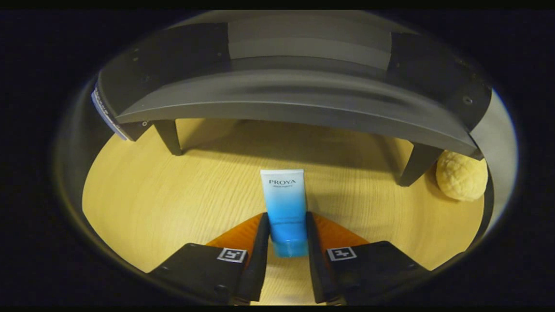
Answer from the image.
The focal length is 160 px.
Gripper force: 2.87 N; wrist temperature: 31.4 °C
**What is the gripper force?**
The gripper force is 2.87 N.

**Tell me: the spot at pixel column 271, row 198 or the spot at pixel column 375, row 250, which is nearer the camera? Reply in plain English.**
That's the spot at pixel column 375, row 250.

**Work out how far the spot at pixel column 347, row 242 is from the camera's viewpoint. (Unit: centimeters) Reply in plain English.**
The spot at pixel column 347, row 242 sits about 8.2 cm away.

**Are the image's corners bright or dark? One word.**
Dark

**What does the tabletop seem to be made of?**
It seems to be made of light wood or a wood-look laminate.

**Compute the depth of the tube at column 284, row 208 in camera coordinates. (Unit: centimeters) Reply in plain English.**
I'd say 12.5 cm.

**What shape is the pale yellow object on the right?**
It is roughly round, like a ball.

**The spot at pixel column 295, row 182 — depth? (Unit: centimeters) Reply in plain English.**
The depth is 12.4 cm.

